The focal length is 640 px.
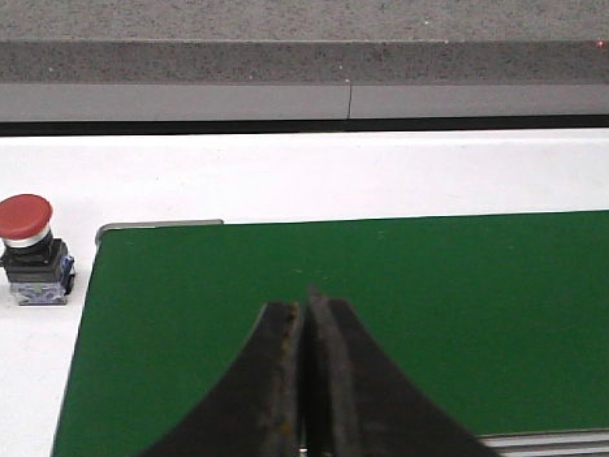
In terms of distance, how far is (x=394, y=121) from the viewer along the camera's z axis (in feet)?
1.969

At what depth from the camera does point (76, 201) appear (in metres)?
0.522

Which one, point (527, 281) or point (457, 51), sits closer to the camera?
point (527, 281)

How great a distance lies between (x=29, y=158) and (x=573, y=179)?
474 mm

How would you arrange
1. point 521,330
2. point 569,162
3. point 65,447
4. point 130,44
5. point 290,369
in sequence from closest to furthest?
point 290,369 < point 65,447 < point 521,330 < point 130,44 < point 569,162

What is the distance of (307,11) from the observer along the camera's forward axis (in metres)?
0.561

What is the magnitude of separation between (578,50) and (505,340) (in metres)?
0.307

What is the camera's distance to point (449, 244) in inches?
15.79

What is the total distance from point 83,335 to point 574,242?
29.7 centimetres

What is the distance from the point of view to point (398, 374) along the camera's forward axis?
9.0 cm

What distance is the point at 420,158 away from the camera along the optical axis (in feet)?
1.874

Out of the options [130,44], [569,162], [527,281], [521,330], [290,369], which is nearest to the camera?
[290,369]

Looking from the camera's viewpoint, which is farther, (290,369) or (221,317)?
(221,317)

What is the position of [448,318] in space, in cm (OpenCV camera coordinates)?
(8.0, 5.0, 36.1)

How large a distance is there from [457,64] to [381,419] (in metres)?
0.512

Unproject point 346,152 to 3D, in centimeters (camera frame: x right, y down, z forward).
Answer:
(3.8, -6.8, 57.5)

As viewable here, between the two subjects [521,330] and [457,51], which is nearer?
[521,330]

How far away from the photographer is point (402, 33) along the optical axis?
21.10 inches

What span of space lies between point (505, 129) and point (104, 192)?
1.220ft

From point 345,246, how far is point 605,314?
0.498ft

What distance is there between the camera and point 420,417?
0.076 m

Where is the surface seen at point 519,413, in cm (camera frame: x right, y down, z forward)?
(10.6, 9.0, 32.1)

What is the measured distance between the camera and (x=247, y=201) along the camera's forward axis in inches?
20.74
